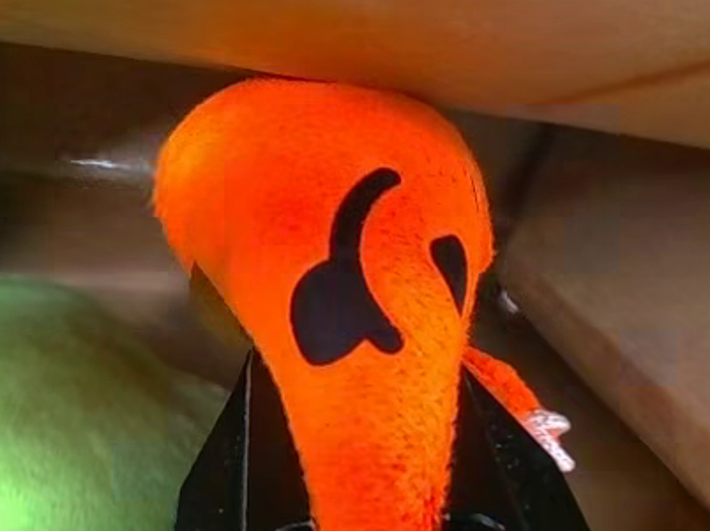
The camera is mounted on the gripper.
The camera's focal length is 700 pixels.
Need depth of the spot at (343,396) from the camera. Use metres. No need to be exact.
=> 0.07 metres
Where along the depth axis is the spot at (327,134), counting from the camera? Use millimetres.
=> 84 millimetres
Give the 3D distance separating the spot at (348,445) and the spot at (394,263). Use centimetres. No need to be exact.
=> 2 centimetres
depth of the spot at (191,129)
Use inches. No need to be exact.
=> 4 inches
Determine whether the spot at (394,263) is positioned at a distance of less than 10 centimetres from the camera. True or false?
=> true
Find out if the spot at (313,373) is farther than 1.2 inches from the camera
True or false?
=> true
